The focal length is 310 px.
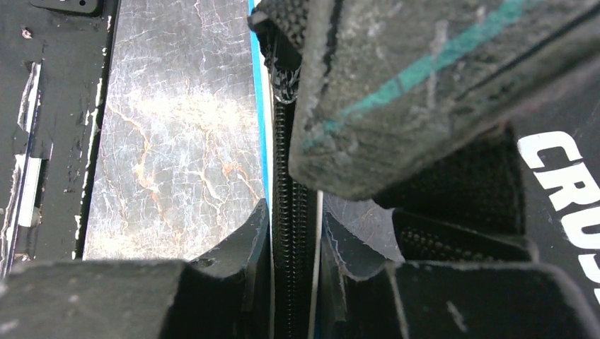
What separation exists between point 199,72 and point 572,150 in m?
0.386

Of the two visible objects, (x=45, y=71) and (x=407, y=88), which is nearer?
(x=407, y=88)

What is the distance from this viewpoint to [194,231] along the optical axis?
315 mm

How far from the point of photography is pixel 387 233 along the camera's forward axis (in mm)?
326

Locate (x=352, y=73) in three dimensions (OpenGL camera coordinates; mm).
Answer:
(7, 13, -42)

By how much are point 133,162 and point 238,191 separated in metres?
0.113

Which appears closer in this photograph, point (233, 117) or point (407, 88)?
point (407, 88)

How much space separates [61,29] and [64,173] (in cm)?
15.2

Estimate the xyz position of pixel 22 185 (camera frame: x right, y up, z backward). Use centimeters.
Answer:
(-27.9, -1.5, -30.7)

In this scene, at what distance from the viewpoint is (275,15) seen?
66 mm

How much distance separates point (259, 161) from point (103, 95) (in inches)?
7.00

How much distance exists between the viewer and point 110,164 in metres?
0.315

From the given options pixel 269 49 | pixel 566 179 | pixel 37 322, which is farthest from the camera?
pixel 566 179

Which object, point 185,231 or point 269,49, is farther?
point 185,231

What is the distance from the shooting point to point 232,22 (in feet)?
1.089

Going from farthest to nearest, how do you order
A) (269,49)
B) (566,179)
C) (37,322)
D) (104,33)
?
(104,33) > (566,179) > (269,49) > (37,322)

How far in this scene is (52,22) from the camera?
0.318 meters

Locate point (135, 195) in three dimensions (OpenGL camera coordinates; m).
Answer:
(-0.168, -0.026, -0.314)

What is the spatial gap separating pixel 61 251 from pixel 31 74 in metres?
0.185

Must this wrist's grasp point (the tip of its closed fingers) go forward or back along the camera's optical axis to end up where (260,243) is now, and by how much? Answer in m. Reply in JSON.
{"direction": "back", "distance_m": 0.055}

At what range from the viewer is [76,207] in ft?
1.017

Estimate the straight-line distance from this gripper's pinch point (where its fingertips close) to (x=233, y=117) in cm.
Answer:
20.2

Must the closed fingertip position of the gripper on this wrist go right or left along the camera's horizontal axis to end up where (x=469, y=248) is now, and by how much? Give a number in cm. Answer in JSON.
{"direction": "right", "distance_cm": 4.2}

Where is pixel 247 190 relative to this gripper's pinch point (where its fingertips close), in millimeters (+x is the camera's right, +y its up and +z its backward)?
(-51, -4, -171)

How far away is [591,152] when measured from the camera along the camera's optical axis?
296mm

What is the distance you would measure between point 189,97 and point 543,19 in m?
0.331

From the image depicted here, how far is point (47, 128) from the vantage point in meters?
0.312
